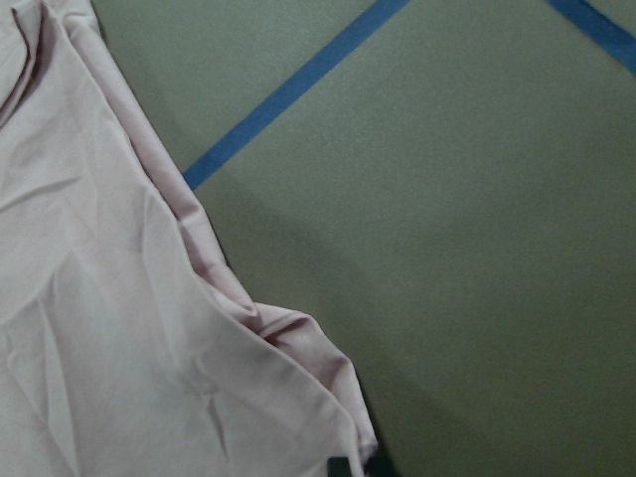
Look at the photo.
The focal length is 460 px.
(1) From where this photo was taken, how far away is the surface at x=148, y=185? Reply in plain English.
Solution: In this image, the depth of the surface at x=148, y=185 is roughly 19.0 cm.
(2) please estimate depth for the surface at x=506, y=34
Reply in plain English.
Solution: In this image, the depth of the surface at x=506, y=34 is roughly 17.4 cm.
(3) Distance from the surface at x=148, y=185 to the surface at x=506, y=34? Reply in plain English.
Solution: From the surface at x=506, y=34 to the surface at x=148, y=185 it is 15.3 cm.
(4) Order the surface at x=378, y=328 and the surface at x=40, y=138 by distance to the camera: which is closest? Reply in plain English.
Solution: Looking at the surface at x=378, y=328 and the surface at x=40, y=138, the camera sits closer to the surface at x=378, y=328.
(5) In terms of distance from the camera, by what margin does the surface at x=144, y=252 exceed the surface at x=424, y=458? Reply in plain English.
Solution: Seen from the camera, the surface at x=144, y=252 lies further off than the surface at x=424, y=458 by about 3.1 cm.
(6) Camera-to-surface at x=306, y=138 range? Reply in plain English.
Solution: The camera sees the surface at x=306, y=138 at a depth of 18.8 cm.
